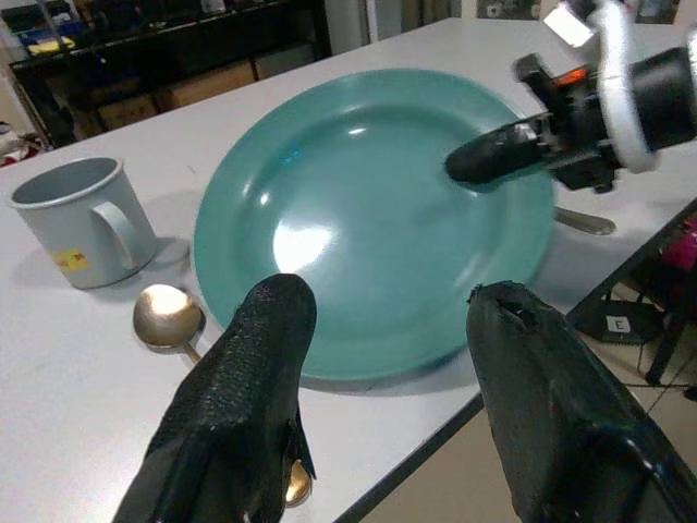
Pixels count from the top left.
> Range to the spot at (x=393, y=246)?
27.9 centimetres
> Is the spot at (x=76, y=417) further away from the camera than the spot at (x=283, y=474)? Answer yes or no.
Yes
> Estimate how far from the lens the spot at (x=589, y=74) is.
22.7 centimetres
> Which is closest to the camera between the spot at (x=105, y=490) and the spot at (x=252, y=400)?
The spot at (x=252, y=400)
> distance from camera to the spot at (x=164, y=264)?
35.0 centimetres
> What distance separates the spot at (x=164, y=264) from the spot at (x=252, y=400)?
32.0 centimetres
